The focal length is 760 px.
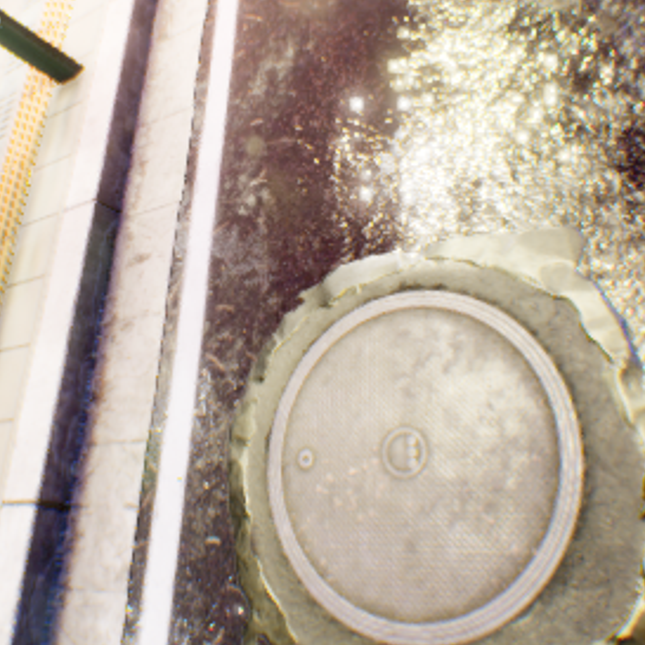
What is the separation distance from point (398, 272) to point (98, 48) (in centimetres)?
241

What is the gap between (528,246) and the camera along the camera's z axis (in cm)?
242

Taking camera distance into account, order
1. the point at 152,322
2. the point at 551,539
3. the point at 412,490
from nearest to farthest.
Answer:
1. the point at 551,539
2. the point at 412,490
3. the point at 152,322

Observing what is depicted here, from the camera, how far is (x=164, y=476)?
9.79 feet

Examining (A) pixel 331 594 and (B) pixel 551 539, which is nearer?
(B) pixel 551 539

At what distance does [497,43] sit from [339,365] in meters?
1.28

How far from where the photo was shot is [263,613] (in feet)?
8.42

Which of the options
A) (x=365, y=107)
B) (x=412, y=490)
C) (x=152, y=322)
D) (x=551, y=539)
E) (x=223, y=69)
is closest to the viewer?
(x=551, y=539)

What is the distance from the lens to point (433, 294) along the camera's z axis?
8.38ft

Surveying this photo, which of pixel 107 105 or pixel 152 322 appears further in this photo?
pixel 107 105

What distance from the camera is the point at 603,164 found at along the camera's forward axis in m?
2.36

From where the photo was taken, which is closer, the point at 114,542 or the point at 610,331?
the point at 610,331

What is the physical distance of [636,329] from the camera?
2.18 metres

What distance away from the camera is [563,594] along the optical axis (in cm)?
211

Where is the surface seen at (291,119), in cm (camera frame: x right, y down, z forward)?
(-14, -89, 319)

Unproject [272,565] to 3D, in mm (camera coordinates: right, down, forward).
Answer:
(-181, 767, 2599)

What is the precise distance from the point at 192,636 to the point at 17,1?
4.28 meters

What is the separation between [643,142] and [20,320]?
274cm

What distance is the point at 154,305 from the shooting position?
3.30 metres

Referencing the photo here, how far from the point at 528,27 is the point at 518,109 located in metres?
0.34

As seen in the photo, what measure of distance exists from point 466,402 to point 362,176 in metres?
0.97

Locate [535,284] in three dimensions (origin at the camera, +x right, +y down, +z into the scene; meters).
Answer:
(0.62, -0.13, 2.37)

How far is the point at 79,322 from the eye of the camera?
10.9 feet
